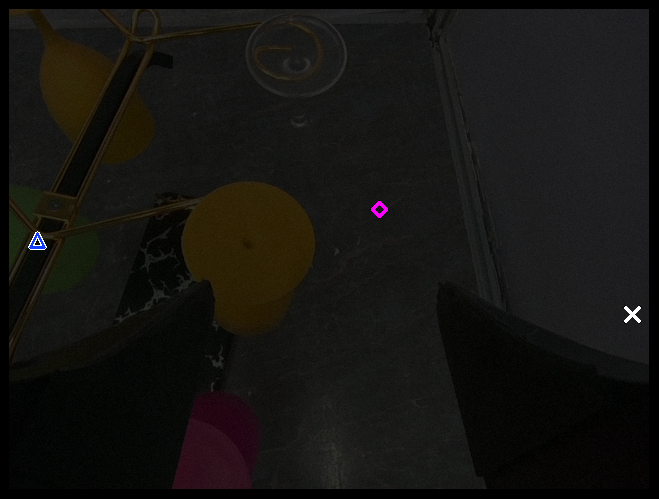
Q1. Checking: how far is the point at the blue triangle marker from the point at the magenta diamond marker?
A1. 40.2 cm.

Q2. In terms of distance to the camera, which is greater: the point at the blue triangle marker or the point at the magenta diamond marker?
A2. The point at the magenta diamond marker.

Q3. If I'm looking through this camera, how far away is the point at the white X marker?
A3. 34.8 cm.

